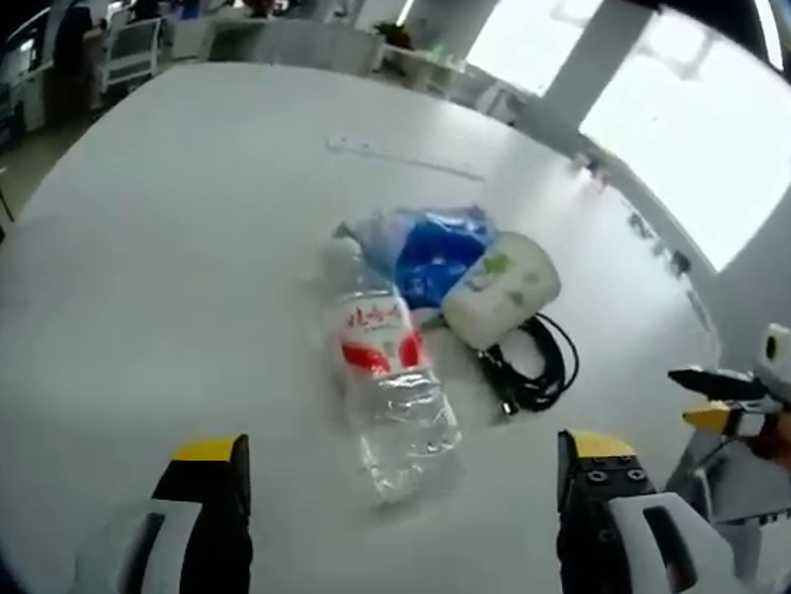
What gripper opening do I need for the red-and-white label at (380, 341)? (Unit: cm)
4 cm

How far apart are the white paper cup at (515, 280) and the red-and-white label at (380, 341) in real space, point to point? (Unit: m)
0.11 m

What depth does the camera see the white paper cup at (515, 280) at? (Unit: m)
0.21 m

